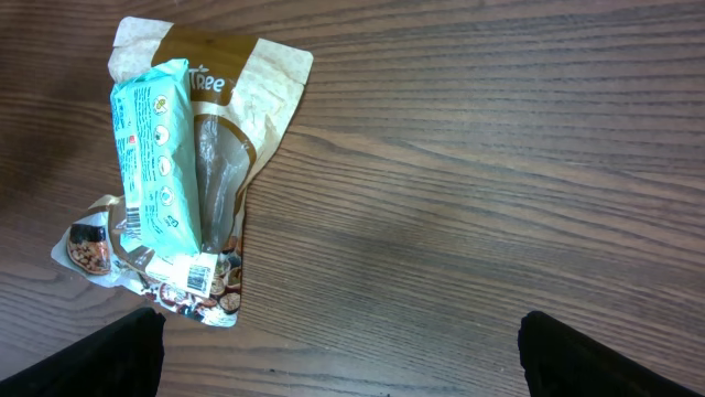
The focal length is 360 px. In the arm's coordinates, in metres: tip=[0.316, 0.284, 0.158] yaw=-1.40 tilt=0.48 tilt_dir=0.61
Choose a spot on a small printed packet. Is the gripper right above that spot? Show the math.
Small printed packet: at (94, 248)
Spot straight below the gripper: (399, 245)
Offset right in the image ≈ -0.233 m
Offset up in the image ≈ -0.006 m
Image right, in the arm's axes = (cos(yaw), sin(yaw)) = (cos(-1.40), sin(-1.40)) = (0.170, -0.985)
Image up, in the arm's axes = (-sin(yaw), cos(yaw)) = (0.985, 0.170)
Move = offset right * image right + offset up * image up = -0.233 * (0.170, -0.985) + (-0.006) * (0.985, 0.170) = (-0.046, 0.228) m
Target = tip + move = (0.316, 0.284) + (-0.046, 0.228) = (0.270, 0.512) m
Length of the move = sqrt((-0.046)^2 + 0.228^2) = 0.233 m
Lined up (within 0.02 m)? 0.233 >= 0.02, so no
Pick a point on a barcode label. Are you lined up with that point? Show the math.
Barcode label: at (201, 271)
Spot straight below the gripper: (399, 245)
Offset right in the image ≈ -0.141 m
Offset up in the image ≈ -0.020 m
Image right, in the arm's axes = (cos(yaw), sin(yaw)) = (cos(-1.40), sin(-1.40)) = (0.170, -0.985)
Image up, in the arm's axes = (-sin(yaw), cos(yaw)) = (0.985, 0.170)
Move = offset right * image right + offset up * image up = -0.141 * (0.170, -0.985) + (-0.020) * (0.985, 0.170) = (-0.044, 0.135) m
Target = tip + move = (0.316, 0.284) + (-0.044, 0.135) = (0.272, 0.419) m
Length of the move = sqrt((-0.044)^2 + 0.135^2) = 0.142 m
Lined up (within 0.02 m)? 0.142 >= 0.02, so no
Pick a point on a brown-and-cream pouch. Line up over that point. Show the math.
Brown-and-cream pouch: at (248, 66)
Spot straight below the gripper: (399, 245)
Offset right in the image ≈ -0.105 m
Offset up in the image ≈ 0.128 m
Image right, in the arm's axes = (cos(yaw), sin(yaw)) = (cos(-1.40), sin(-1.40)) = (0.170, -0.985)
Image up, in the arm's axes = (-sin(yaw), cos(yaw)) = (0.985, 0.170)
Move = offset right * image right + offset up * image up = -0.105 * (0.170, -0.985) + 0.128 * (0.985, 0.170) = (0.108, 0.125) m
Target = tip + move = (0.316, 0.284) + (0.108, 0.125) = (0.424, 0.409) m
Length of the move = sqrt(0.108^2 + 0.125^2) = 0.165 m
Lined up before the move (within 0.02 m)? 0.165 >= 0.02, so no
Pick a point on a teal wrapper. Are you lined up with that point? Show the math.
Teal wrapper: at (158, 156)
Spot straight below the gripper: (399, 245)
Offset right in the image ≈ -0.147 m
Offset up in the image ≈ 0.061 m
Image right, in the arm's axes = (cos(yaw), sin(yaw)) = (cos(-1.40), sin(-1.40)) = (0.170, -0.985)
Image up, in the arm's axes = (-sin(yaw), cos(yaw)) = (0.985, 0.170)
Move = offset right * image right + offset up * image up = -0.147 * (0.170, -0.985) + 0.061 * (0.985, 0.170) = (0.035, 0.155) m
Target = tip + move = (0.316, 0.284) + (0.035, 0.155) = (0.351, 0.439) m
Length of the move = sqrt(0.035^2 + 0.155^2) = 0.159 m
Lined up (within 0.02 m)? 0.159 >= 0.02, so no
